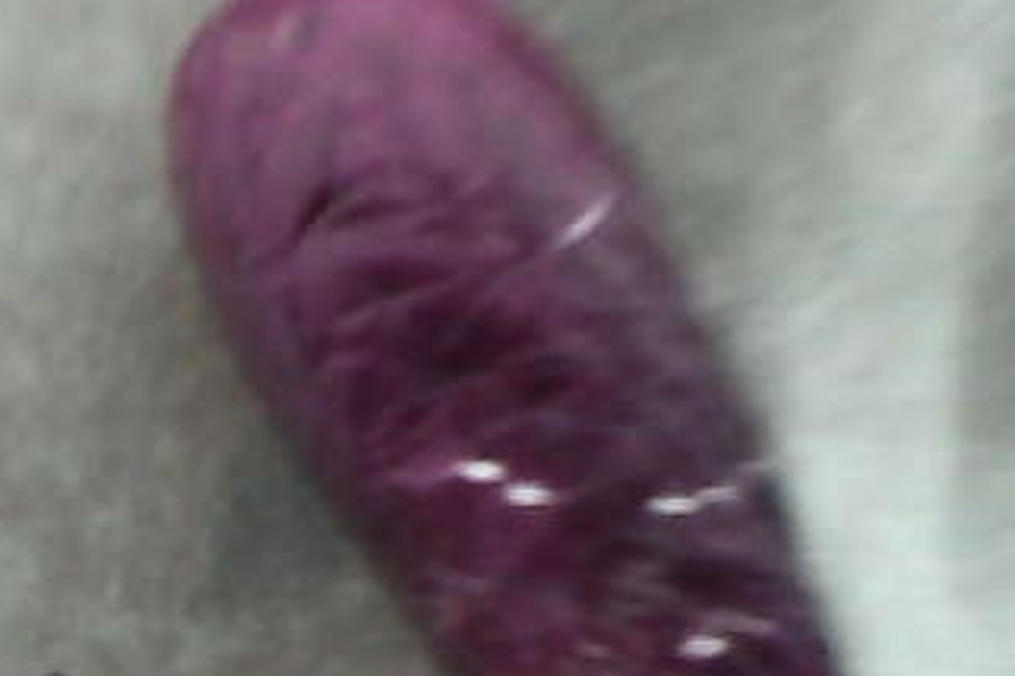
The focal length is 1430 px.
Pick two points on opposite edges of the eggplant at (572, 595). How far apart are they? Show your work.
Actual size: about 3.3 cm
Edge pixels: (444, 660), (775, 494)
Size in the image = sqrt((775 - 444)^2 + (660 - 494)^2) = 370 px
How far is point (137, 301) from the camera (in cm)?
14.6
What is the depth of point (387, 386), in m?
0.12
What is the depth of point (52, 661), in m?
0.15
